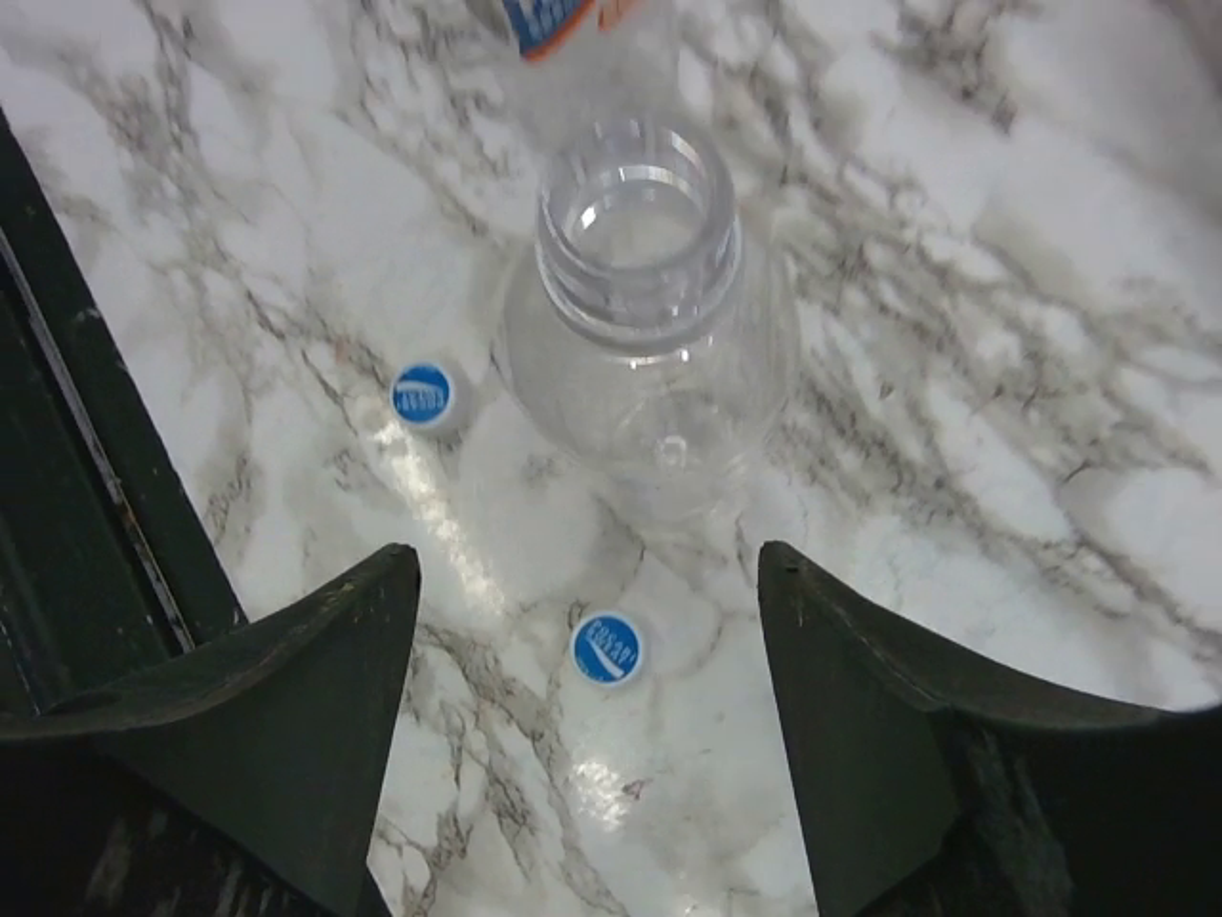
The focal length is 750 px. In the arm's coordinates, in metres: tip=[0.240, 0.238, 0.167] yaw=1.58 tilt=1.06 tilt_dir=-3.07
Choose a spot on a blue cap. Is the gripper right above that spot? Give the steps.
Blue cap: at (604, 648)
Going straight down, the gripper lands at: (644, 581)
Error right in the image ≈ -0.014 m
Error up in the image ≈ -0.025 m
Image right, in the arm's axes = (cos(yaw), sin(yaw)) = (cos(1.58), sin(1.58)) = (-0.009, 1.000)
Image up, in the arm's axes = (-sin(yaw), cos(yaw)) = (-1.000, -0.009)
Move = error right × image right + error up × image up = -0.014 × (-0.009, 1.000) + (-0.025) × (-1.000, -0.009) = (0.025, -0.014) m
Goal = tip + move = (0.240, 0.238) + (0.025, -0.014) = (0.265, 0.224) m
Length of the move = √(0.025² + (-0.014)²) = 0.029 m
Lined up (within 0.02 m)? 0.029 ≥ 0.02, so no
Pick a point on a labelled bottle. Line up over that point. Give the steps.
Labelled bottle: at (583, 62)
Going straight down, the gripper lands at: (644, 581)
Error right in the image ≈ -0.010 m
Error up in the image ≈ 0.170 m
Image right, in the arm's axes = (cos(yaw), sin(yaw)) = (cos(1.58), sin(1.58)) = (-0.009, 1.000)
Image up, in the arm's axes = (-sin(yaw), cos(yaw)) = (-1.000, -0.009)
Move = error right × image right + error up × image up = -0.010 × (-0.009, 1.000) + 0.170 × (-1.000, -0.009) = (-0.170, -0.012) m
Goal = tip + move = (0.240, 0.238) + (-0.170, -0.012) = (0.070, 0.226) m
Length of the move = √((-0.170)² + (-0.012)²) = 0.170 m
Lined up already (within 0.02 m)? 0.170 ≥ 0.02, so no
